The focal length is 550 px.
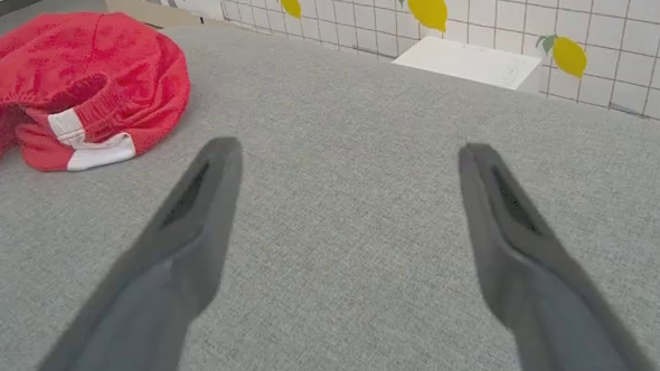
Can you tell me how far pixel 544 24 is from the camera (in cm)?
83.7

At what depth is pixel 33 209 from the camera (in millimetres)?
333

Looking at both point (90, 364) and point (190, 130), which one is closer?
point (90, 364)

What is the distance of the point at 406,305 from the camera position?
0.246 meters

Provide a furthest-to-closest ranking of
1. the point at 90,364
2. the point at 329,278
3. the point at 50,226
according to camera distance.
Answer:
the point at 50,226
the point at 329,278
the point at 90,364

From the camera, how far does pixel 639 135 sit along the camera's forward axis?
337 mm

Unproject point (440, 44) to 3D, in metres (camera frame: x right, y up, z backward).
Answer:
(0.196, 0.250, -0.954)

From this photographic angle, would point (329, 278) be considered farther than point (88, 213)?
No

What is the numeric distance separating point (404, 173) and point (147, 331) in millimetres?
257

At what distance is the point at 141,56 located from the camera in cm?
39.5

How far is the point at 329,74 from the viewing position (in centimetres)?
44.4

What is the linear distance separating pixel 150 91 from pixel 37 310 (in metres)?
0.165

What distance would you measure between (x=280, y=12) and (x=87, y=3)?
89.3 centimetres

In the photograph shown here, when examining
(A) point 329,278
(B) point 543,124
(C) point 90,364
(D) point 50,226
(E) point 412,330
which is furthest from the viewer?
(B) point 543,124

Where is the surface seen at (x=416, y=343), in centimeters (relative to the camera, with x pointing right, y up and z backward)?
(3.5, -6.2, -23.2)

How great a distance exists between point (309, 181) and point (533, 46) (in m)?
0.685

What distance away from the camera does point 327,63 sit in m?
0.468

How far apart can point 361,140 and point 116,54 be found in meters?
0.197

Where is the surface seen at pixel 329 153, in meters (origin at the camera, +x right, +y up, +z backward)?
(0.000, 0.020, -0.341)

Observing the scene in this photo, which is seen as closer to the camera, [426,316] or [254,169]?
[426,316]

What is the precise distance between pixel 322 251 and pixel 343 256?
0.036ft

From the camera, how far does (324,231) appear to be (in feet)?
0.942

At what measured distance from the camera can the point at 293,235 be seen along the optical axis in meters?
0.288
